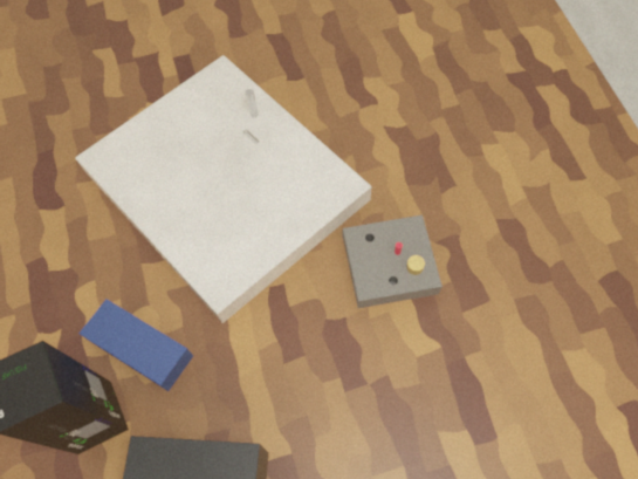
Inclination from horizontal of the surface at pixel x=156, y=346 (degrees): 0°
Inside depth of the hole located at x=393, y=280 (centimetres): 1 centimeter
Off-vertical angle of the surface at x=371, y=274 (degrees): 90°
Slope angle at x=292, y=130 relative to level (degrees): 0°
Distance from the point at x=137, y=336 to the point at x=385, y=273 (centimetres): 21 centimeters
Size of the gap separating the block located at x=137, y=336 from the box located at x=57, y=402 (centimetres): 2 centimeters
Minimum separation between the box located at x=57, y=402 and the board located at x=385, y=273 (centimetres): 21 centimeters
